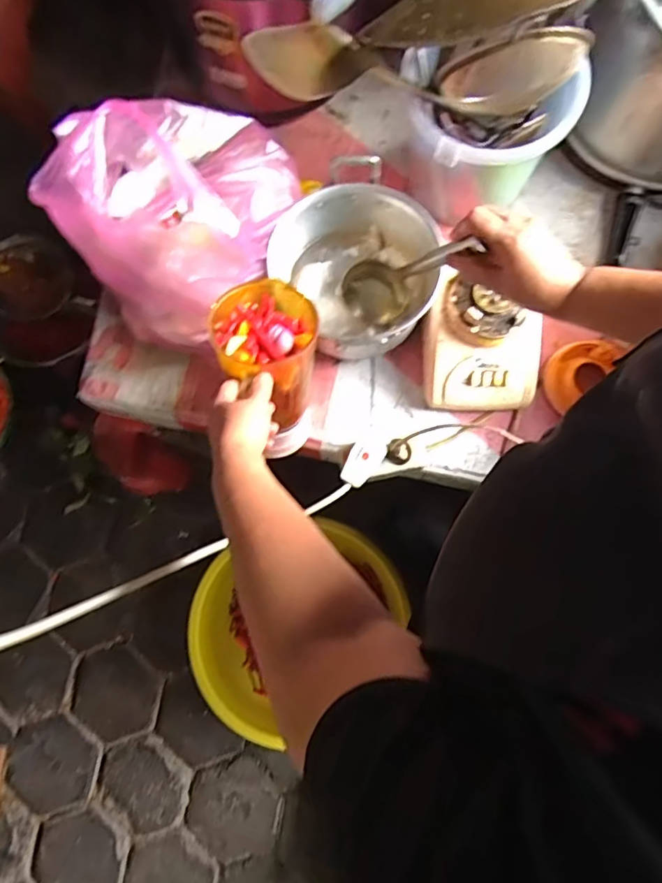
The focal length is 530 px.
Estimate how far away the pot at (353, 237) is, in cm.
72.5
